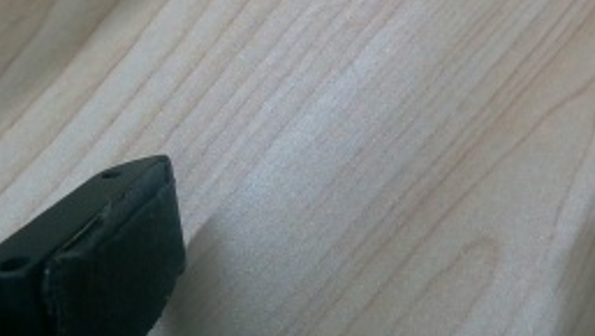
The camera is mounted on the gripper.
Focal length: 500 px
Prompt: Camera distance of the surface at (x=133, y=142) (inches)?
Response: 4.5 inches

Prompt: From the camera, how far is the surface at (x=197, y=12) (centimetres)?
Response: 12.8 centimetres

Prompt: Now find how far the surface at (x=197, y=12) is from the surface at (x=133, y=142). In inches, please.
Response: 1.4 inches

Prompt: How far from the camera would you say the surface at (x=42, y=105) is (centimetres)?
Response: 12.2 centimetres

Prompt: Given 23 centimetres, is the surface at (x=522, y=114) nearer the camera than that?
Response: yes

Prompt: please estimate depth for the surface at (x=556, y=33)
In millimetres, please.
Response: 113 millimetres

